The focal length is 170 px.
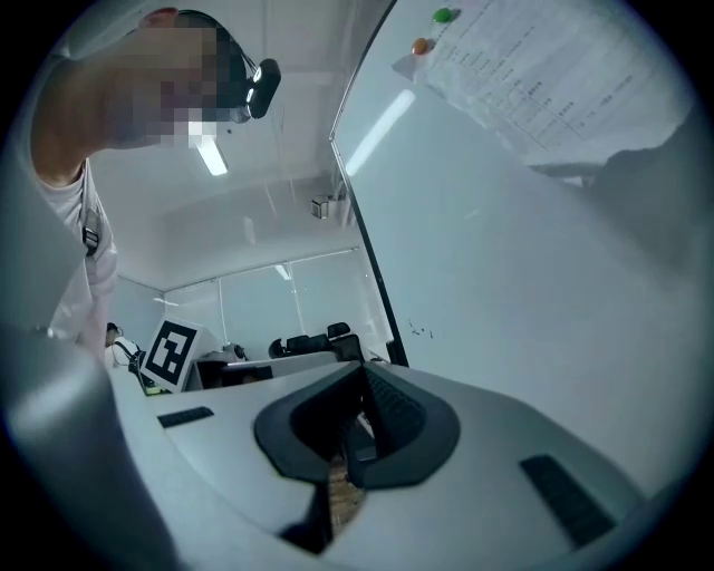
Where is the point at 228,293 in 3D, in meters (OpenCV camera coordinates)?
(-1.999, 0.153, 2.136)

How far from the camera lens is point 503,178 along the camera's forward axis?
10.3cm

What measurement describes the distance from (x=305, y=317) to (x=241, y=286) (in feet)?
3.574

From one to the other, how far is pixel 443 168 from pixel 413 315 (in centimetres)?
19.8

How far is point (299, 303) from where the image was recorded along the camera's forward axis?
2.349m

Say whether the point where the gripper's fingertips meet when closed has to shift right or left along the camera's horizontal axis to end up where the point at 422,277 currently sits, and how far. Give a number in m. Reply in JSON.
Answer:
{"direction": "right", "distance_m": 0.088}

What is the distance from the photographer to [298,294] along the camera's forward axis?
2374 millimetres

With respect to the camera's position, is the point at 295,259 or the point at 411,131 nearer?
the point at 411,131

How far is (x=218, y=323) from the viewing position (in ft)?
6.571

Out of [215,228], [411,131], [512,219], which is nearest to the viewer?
[512,219]

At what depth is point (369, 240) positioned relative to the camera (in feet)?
1.050

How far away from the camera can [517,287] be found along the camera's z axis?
11.4 centimetres

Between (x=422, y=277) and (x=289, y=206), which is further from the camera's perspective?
(x=289, y=206)

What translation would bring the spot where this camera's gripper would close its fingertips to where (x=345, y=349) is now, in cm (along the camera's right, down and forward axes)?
(-21.1, 83.7, 206.5)

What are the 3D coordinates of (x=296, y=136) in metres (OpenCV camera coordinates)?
(-0.887, -2.002, 1.769)

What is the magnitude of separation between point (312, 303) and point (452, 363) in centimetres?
235.6

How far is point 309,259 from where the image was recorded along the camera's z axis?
2529 mm

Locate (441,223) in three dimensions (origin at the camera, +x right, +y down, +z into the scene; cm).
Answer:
(9.0, -6.8, 17.4)

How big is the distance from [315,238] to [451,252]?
2.685m

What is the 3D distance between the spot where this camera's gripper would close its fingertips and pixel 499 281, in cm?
14.6

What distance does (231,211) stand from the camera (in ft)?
7.741

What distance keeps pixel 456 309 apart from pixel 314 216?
2.915 meters

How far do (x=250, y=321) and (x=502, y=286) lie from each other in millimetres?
2697

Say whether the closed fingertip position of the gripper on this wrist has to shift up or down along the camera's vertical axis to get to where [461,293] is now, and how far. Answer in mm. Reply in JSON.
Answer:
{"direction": "up", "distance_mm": 42}

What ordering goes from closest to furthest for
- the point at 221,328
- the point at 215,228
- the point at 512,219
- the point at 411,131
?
the point at 512,219
the point at 411,131
the point at 221,328
the point at 215,228

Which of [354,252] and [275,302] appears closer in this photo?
[275,302]

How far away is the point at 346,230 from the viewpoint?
9.081 ft
